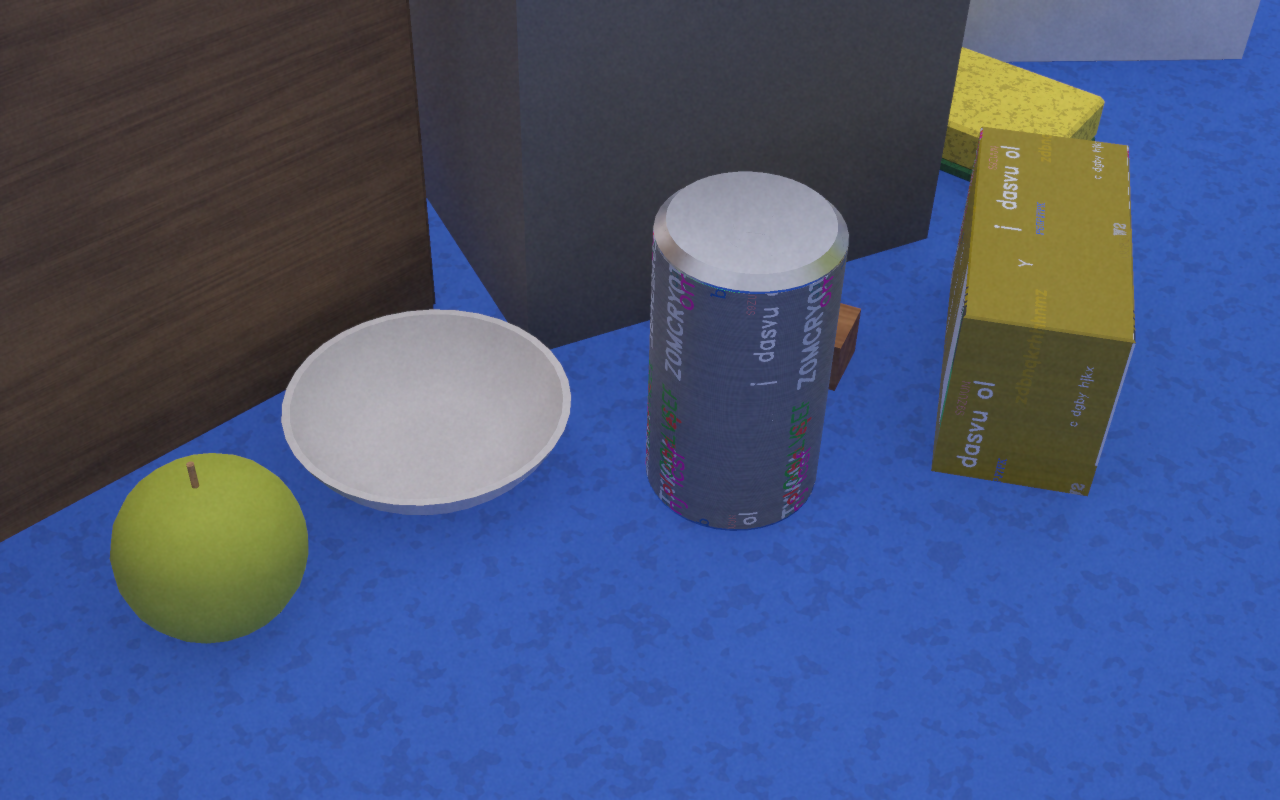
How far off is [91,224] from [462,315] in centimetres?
15.4

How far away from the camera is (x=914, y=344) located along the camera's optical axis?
665 mm

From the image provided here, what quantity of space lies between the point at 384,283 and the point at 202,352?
85 millimetres

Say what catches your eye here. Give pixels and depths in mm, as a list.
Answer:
- box [1037, 312]: 557 mm
- can [741, 347]: 517 mm

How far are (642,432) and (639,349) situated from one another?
0.166ft

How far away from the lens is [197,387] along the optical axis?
601 mm

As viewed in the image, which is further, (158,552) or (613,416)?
(613,416)

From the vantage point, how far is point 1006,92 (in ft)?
2.505

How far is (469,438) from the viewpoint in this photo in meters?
0.611

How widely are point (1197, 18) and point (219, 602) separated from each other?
60.3cm

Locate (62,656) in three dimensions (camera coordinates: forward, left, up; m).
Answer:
(0.534, 0.199, -0.088)

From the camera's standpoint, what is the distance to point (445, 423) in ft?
2.025

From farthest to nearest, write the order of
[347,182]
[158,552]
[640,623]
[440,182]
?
[440,182]
[347,182]
[640,623]
[158,552]

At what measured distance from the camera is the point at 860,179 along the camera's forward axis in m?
0.676

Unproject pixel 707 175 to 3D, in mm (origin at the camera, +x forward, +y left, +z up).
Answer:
(635, -28, 92)

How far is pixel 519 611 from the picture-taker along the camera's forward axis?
1.814 ft

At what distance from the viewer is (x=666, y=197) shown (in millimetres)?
632

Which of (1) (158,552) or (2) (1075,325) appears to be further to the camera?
(2) (1075,325)
